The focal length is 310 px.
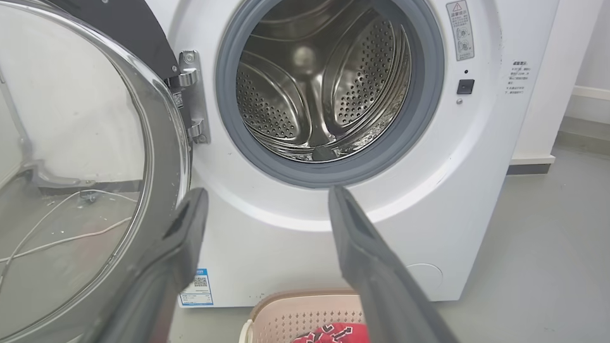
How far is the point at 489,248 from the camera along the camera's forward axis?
2.936ft

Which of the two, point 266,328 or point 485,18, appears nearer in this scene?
point 485,18

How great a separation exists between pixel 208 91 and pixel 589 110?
1959 millimetres

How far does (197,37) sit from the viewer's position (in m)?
0.431

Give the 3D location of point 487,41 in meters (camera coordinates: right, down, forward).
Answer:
(0.258, -0.185, 0.464)

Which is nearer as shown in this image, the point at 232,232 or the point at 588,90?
the point at 232,232

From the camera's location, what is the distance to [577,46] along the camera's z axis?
1.068m

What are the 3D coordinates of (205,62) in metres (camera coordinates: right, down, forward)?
(-0.146, -0.161, 0.446)

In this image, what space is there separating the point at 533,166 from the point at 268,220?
1.191 meters

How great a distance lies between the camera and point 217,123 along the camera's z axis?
0.488 m

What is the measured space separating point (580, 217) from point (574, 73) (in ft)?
1.601

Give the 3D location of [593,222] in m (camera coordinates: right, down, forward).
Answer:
(0.886, 0.157, 1.000)

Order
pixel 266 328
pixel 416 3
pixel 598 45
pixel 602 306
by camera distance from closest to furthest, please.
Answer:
pixel 416 3, pixel 266 328, pixel 602 306, pixel 598 45

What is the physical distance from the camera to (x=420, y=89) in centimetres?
49.8

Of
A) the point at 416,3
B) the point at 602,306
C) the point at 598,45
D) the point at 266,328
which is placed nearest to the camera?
the point at 416,3

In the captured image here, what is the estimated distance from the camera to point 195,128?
454 millimetres

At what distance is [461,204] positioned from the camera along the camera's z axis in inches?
22.50

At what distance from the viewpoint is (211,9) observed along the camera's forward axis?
41.8cm

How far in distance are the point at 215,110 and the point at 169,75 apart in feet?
0.341

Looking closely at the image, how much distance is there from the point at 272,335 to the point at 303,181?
28.9 cm

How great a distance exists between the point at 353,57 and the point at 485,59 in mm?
399

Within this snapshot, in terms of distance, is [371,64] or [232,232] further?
[371,64]

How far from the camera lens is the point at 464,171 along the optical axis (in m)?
0.539
